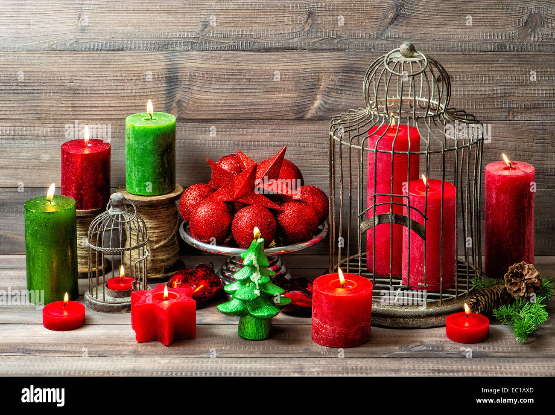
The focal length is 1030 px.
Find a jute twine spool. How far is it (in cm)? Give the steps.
Location: (157, 232)
Endpoints: (155, 196), (162, 277)
Span in the image = √((162 - 155)² + (277 - 196)²) = 81 px
Real span ≈ 11.5 cm
Depth = focal length · real span / span in the image = 1030 · 11.5 / 81 = 146.2 cm
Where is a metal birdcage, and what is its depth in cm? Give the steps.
Location: (405, 203)
Endpoints: (401, 45), (414, 325)
Span in the image = √((414 - 401)² + (325 - 45)²) = 280 px
Real span ≈ 37.1 cm
Depth = focal length · real span / span in the image = 1030 · 37.1 / 280 = 136.5 cm
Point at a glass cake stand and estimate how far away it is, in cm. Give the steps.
Location: (236, 253)
Endpoints: (186, 242), (327, 234)
Span in the image = √((327 - 186)² + (242 - 234)²) = 141 px
Real span ≈ 19.5 cm
Depth = focal length · real span / span in the image = 1030 · 19.5 / 141 = 142.4 cm
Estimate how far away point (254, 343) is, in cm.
127.9
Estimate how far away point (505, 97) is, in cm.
148.8
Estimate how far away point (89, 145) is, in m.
1.451
